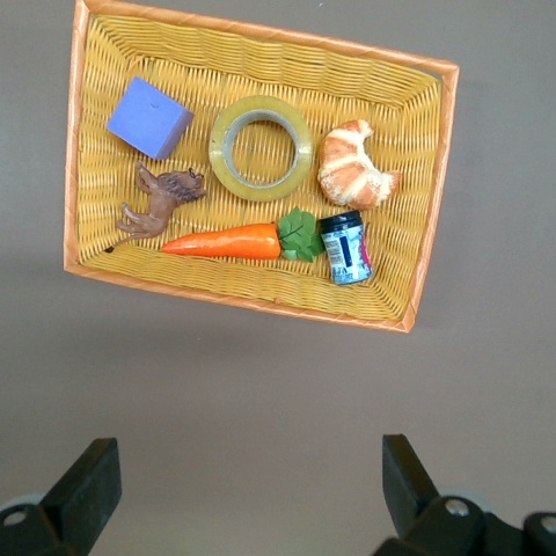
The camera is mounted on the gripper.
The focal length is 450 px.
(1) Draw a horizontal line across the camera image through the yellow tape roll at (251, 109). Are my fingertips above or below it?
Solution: below
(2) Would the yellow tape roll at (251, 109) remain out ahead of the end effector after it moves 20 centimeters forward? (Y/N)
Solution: Y
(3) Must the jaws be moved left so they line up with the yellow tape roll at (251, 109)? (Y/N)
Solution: Y
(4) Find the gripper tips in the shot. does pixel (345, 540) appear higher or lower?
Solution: lower
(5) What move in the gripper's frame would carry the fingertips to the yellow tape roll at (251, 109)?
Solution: 1.7 centimeters left; 20.2 centimeters up; 33.1 centimeters forward
